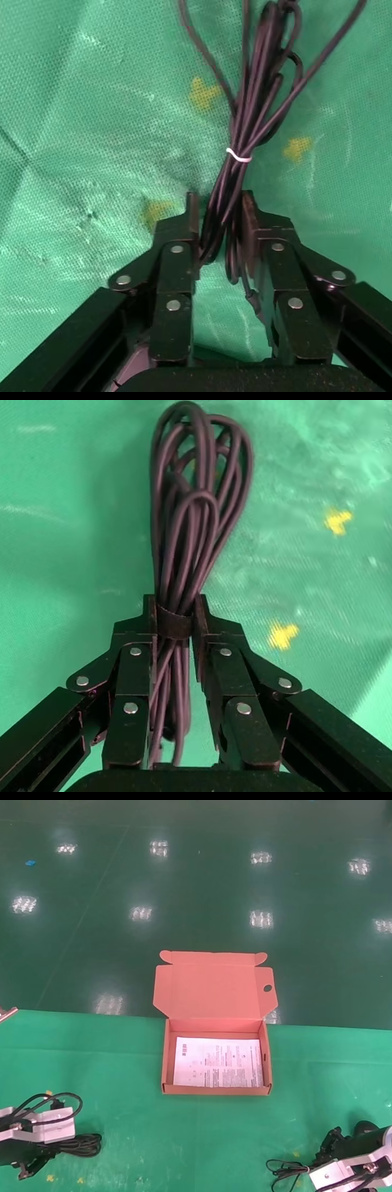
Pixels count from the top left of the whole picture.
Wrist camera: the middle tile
Checking: how far is the spot at column 193, row 425 from the spot at column 183, row 417 (m)? Answer in JSON.
Answer:
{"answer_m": 0.009}
What's the range from the camera to the spot at column 79, row 710 (m)? Answer in JSON.
Answer:
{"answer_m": 0.093}
the camera and the spot at column 240, row 585 more than 0.1 metres apart? Answer in JSON.
Answer:
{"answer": true}
Need depth of the spot at column 183, row 417 from the camera. Measure in m. Answer in JSON.
Answer:
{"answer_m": 0.139}
Could you estimate how far the spot at column 128, row 568 is from the camera (m)? Answer in JSON.
Answer:
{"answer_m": 0.169}
Can you tell how far the spot at column 193, row 425 is from the camera (m)? Answer in JSON.
Answer:
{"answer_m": 0.134}
